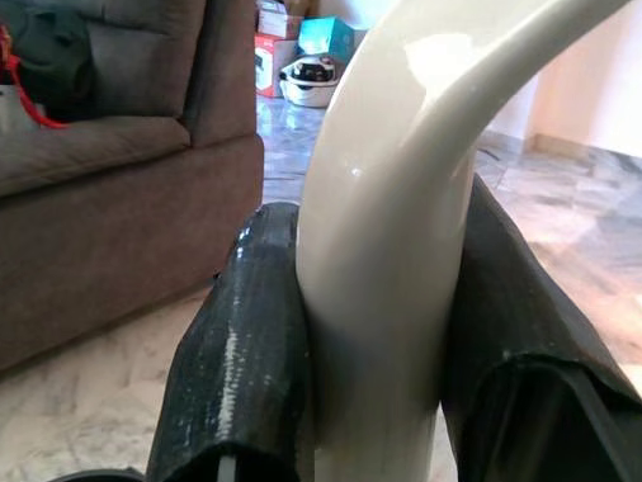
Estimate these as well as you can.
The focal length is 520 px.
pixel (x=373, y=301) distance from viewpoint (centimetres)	6.1
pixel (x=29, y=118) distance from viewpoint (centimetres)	105.1
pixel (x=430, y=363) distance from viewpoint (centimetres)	7.1
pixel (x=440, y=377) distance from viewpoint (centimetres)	7.5
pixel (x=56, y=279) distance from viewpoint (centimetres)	98.2
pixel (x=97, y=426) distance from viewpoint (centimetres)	101.1
